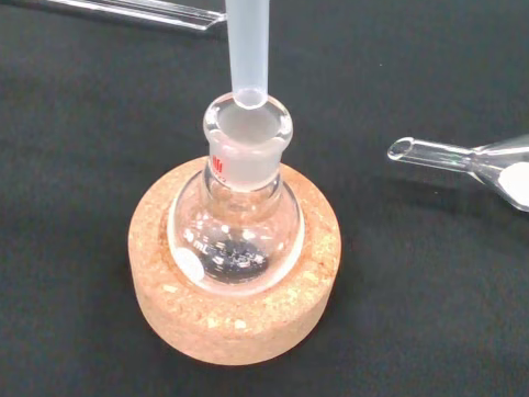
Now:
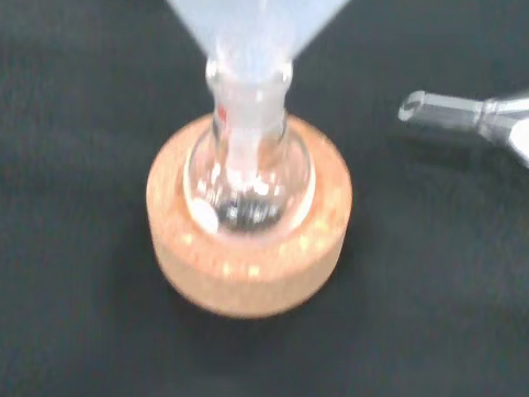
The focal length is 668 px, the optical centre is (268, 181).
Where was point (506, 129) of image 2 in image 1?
[495, 174]
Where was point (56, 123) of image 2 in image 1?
[34, 158]
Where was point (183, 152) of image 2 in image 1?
[169, 196]
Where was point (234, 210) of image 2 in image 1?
[220, 259]
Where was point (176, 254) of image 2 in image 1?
[158, 305]
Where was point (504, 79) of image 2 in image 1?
[492, 118]
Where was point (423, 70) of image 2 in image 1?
[411, 107]
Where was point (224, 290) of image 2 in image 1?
[209, 342]
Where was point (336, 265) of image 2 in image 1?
[324, 312]
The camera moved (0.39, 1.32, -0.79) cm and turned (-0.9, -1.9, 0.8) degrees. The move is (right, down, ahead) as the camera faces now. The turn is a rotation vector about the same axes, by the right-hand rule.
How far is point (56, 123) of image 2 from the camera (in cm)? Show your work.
In image 1: (34, 158)
Lens distortion: small
With the camera's turn undone = (34, 158) rotated by (0.9, 1.9, -0.8) degrees = (58, 151)
Parallax in y = 151 − 123 = 28 px
Pixels from centre = 151 − 181 = -30 px
Depth = (focal length × move down − pixels from centre × move ahead) ÷ parallax = (668 × 1.32 − (-30) × (-0.79)) ÷ 28 = (881.76 − 23.7) ÷ 28 = 858.06 ÷ 28 = 30.6 cm
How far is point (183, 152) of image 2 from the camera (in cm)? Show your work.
In image 1: (169, 196)
Lens distortion: small
With the camera's turn undone = (169, 196) rotated by (0.9, 1.9, -0.8) degrees = (192, 187)
Parallax in y = 187 − 152 = 35 px
Pixels from centre = 187 − 181 = 6 px
Depth = (focal length × move down − pixels from centre × move ahead) ÷ parallax = (668 × 1.32 − 6 × (-0.79)) ÷ 35 = (881.76 − (-4.74)) ÷ 35 = 886.5 ÷ 35 = 25.3 cm
